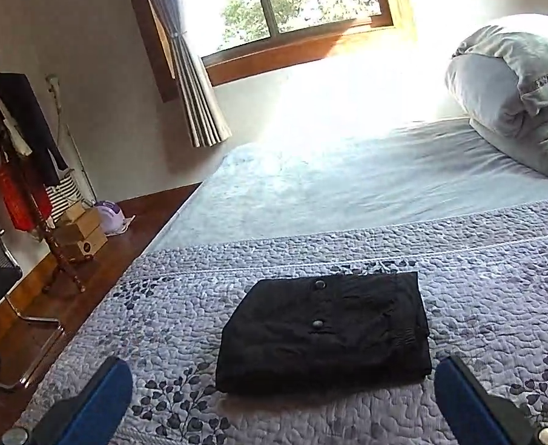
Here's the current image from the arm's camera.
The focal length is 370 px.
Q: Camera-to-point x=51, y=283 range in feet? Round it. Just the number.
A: 8
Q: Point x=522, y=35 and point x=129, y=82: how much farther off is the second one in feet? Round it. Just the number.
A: 5
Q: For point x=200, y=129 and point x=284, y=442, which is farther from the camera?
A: point x=200, y=129
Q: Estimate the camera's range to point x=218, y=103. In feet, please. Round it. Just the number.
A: 8
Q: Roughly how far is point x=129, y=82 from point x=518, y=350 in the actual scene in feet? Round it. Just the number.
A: 9
